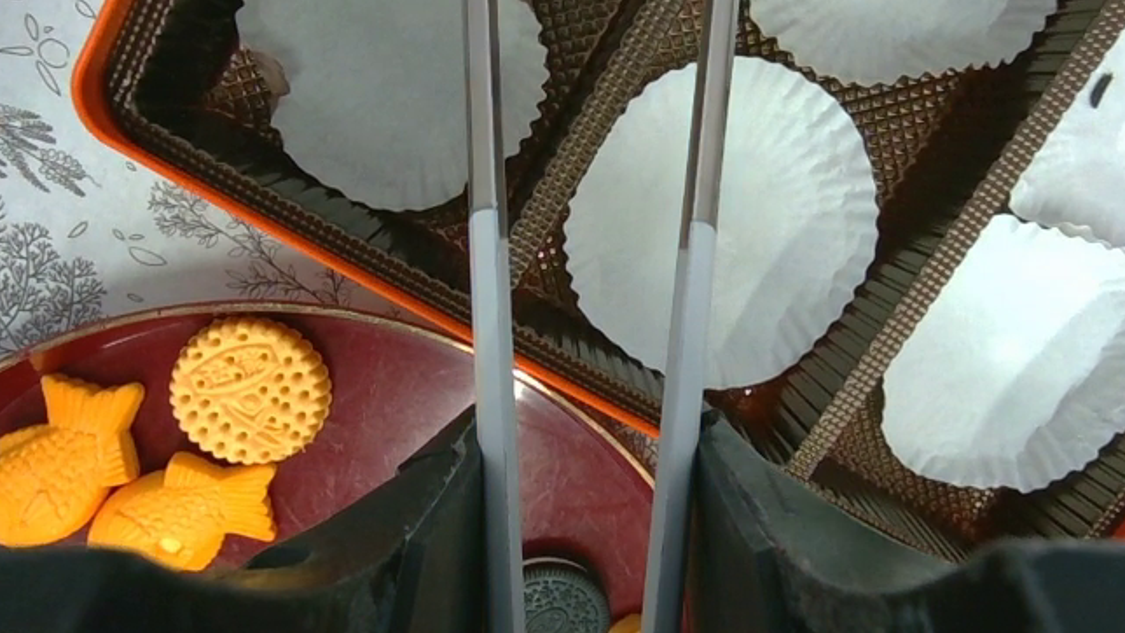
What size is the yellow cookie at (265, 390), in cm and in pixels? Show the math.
Physical span ≈ 4.8 cm
Edge pixels: (172, 390), (331, 390)
Span in pixels = 331 - 172 = 159 px
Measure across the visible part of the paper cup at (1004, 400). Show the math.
Physical span ≈ 9.4 cm
Edge pixels: (948, 482), (1110, 249)
Span in pixels = √((1110 - 948)² + (482 - 249)²) = 284 px
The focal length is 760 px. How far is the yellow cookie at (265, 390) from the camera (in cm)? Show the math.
Depth = focal length × physical span / span in pixels = 760 × 4.8 / 159 = 22.9 cm
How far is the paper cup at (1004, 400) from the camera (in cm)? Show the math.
Depth = focal length × physical span / span in pixels = 760 × 9.4 / 284 = 25.2 cm
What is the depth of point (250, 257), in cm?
23.7
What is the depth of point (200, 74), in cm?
19.7
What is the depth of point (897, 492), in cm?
27.3
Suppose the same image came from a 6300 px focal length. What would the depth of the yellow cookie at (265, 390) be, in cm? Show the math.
Depth = focal length × physical span / span in pixels = 6300 × 4.8 / 159 = 190.2 cm
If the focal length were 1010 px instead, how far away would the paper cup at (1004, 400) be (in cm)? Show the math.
Depth = focal length × physical span / span in pixels = 1010 × 9.4 / 284 = 33.4 cm
